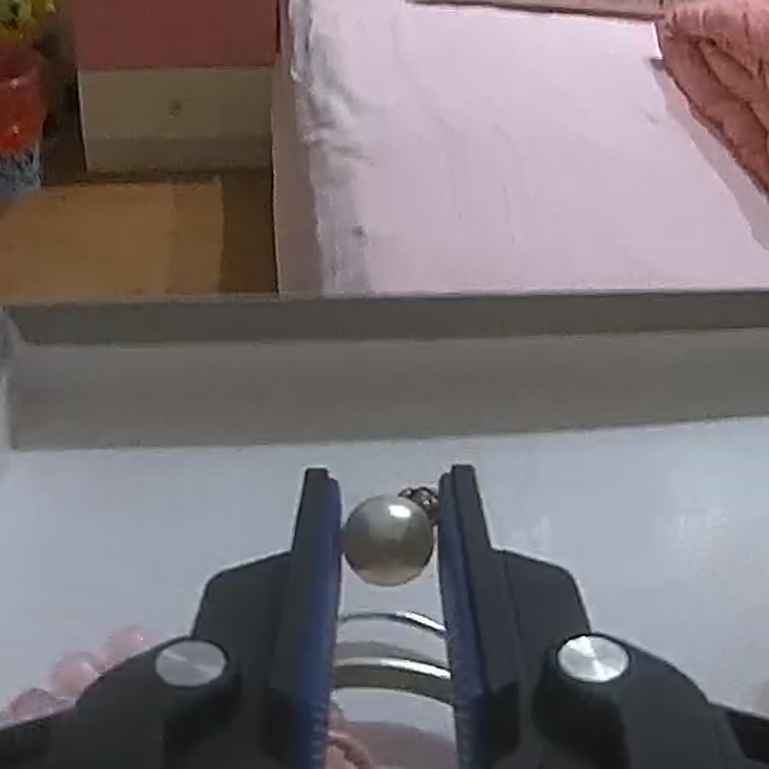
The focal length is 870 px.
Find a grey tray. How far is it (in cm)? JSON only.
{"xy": [477, 322], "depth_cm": 25.1}
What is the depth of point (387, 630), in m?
0.189
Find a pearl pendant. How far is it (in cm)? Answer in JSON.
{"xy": [387, 540], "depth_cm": 11.9}
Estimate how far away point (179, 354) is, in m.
0.237
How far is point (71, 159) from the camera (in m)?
1.900
